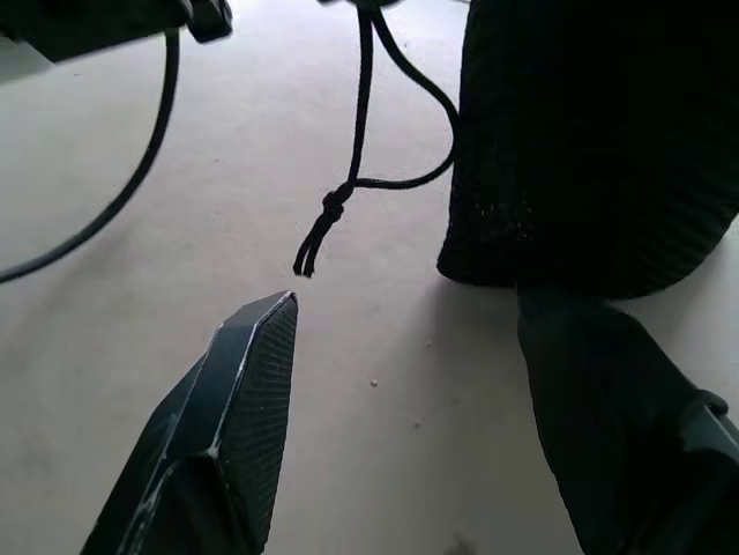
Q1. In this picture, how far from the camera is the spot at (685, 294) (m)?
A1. 0.148 m

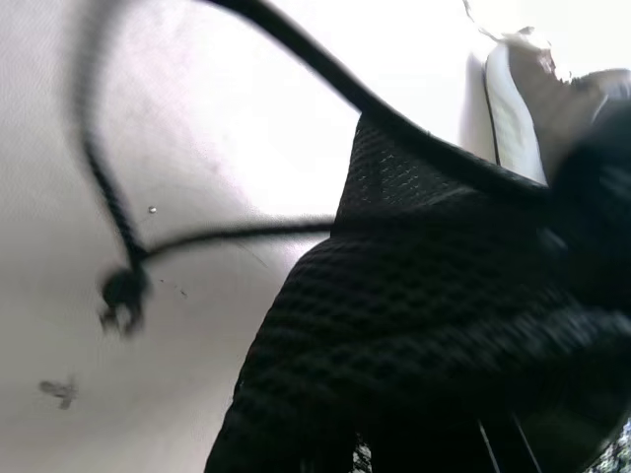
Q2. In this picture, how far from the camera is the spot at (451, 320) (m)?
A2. 0.061 m

